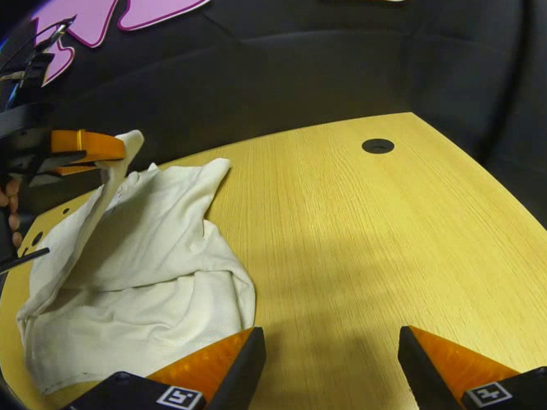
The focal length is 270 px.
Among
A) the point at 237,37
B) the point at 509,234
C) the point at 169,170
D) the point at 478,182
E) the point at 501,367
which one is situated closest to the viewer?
the point at 501,367

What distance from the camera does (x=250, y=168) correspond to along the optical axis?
0.45 meters

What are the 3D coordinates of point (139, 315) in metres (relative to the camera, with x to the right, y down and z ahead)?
(-0.159, 0.135, 0.248)

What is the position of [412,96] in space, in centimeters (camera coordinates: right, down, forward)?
(28.3, -27.4, 46.8)

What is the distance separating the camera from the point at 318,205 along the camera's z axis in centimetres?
33.5

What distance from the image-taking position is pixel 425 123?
0.46 m

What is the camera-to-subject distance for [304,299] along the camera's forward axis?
236 millimetres

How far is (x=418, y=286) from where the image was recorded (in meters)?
0.21

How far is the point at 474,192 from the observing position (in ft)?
0.93

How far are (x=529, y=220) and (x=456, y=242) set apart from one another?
0.13 metres

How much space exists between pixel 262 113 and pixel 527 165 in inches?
23.83

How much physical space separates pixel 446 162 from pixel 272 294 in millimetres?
343

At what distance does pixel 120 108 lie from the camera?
409 millimetres

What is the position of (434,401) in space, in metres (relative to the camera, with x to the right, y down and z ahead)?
(0.057, 0.087, 0.060)

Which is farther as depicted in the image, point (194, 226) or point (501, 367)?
point (194, 226)

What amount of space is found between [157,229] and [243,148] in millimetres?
260

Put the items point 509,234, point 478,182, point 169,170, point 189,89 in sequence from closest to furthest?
point 509,234 → point 478,182 → point 189,89 → point 169,170

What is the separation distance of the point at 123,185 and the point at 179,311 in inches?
15.95

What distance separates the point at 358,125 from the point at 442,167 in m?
0.21

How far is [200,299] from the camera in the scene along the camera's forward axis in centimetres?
25.0

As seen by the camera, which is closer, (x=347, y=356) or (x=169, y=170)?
(x=347, y=356)

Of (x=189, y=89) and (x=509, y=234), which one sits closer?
(x=509, y=234)

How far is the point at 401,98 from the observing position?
474mm
